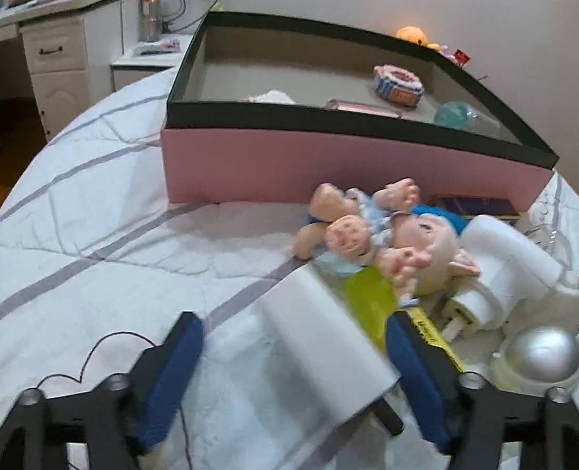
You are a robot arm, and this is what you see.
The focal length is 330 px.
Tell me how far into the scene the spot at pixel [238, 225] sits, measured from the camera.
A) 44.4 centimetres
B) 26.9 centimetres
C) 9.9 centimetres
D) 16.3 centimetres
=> D) 16.3 centimetres
